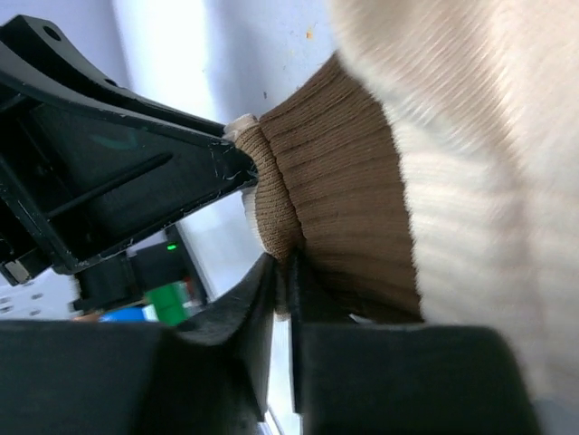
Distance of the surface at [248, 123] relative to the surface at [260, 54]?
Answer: 2.9 cm
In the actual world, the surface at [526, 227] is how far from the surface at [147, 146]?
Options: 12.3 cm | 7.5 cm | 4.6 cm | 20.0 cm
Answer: 12.3 cm
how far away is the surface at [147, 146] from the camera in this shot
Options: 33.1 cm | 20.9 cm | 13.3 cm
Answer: 13.3 cm
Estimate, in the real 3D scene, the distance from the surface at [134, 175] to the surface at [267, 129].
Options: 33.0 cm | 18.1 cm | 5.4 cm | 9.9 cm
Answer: 5.4 cm
